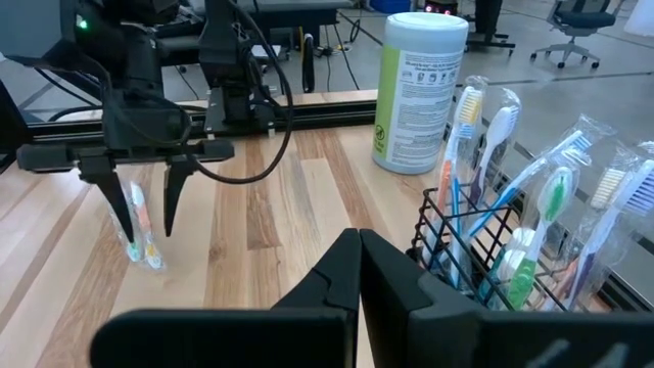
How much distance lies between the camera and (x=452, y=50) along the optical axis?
1.351ft

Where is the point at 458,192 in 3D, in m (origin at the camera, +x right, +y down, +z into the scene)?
(0.123, 0.008, 0.311)

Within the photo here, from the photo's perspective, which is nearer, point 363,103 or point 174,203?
point 174,203

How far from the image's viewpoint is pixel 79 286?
0.341 m

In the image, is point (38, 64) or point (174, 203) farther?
point (174, 203)

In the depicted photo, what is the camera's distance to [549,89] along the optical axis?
3167mm

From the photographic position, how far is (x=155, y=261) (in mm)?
364

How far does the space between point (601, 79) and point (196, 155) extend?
4.433m

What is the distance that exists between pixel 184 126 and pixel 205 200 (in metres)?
0.177

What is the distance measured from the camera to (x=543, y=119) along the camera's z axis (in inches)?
104.01

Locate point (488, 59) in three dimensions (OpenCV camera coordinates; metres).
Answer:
(1.895, -1.461, 3.858)

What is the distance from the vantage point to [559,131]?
248.7cm

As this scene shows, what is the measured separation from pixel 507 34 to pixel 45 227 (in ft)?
18.470

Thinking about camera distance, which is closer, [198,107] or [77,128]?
[77,128]

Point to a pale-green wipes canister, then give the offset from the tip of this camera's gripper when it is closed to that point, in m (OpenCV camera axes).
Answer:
[421,91], offset (0.113, -0.141, 0.325)

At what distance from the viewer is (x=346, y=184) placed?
0.495 meters

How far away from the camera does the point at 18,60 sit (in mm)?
244

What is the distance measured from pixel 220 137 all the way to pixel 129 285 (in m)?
0.308
